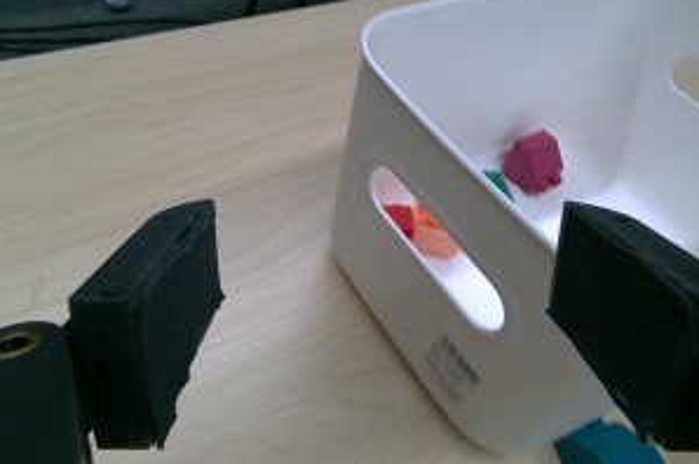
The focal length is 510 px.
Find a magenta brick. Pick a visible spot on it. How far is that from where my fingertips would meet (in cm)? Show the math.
Where the fingertips would meet: at (391, 239), depth ≈ 11.2 cm
Magenta brick: at (533, 162), depth ≈ 36.2 cm
Ahead = object depth − fingertip depth = 36.2 − 11.2 = 25.0 cm
Right of the fingertips ≈ 12.6 cm
Down from the fingertips ≈ -4.0 cm
Total distance = √(ahead² + right² + down²) = √(25.0² + 12.6² + (-4.0)²) = 28.3 cm
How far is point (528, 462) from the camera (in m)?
0.255
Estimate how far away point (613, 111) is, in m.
0.372
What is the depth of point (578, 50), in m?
0.341
